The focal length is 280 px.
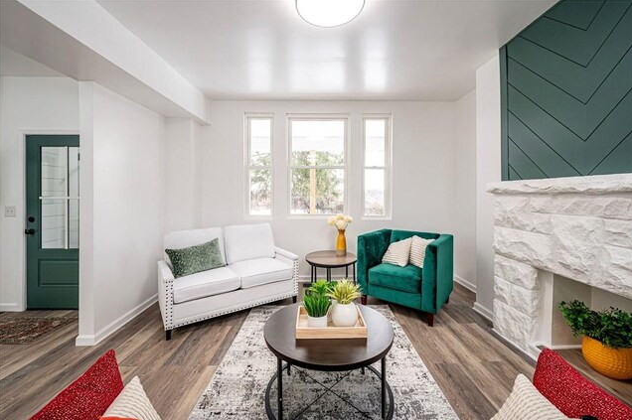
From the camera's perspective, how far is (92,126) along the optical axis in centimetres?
254

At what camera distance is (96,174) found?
2.60 m

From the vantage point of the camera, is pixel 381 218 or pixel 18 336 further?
pixel 381 218

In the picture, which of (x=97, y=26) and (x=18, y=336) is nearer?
(x=97, y=26)

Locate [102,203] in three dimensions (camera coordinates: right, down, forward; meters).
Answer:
(-2.02, -0.07, 2.68)

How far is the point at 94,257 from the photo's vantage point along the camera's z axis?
2.57 meters

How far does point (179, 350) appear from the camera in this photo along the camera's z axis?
2433 mm

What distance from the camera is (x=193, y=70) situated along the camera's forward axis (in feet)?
10.3

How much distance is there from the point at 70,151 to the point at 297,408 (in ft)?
11.8

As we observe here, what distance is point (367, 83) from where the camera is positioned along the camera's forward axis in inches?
137

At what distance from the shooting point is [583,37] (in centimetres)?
194

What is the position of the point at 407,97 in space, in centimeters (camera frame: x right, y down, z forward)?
(131, -160, 402)

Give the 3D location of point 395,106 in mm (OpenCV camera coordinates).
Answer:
(1184, -1528, 4184)

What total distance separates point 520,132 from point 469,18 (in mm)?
1061

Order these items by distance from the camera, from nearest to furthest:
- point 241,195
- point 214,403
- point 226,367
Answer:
point 214,403
point 226,367
point 241,195

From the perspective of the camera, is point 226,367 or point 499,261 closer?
point 226,367

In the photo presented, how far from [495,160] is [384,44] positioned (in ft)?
5.19

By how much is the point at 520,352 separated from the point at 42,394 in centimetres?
356

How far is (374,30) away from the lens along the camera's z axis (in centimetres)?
234

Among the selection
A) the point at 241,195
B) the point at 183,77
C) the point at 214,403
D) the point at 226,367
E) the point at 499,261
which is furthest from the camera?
the point at 241,195

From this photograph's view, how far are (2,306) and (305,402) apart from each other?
3.70 meters

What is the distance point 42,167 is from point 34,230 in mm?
719

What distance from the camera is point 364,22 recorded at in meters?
2.23
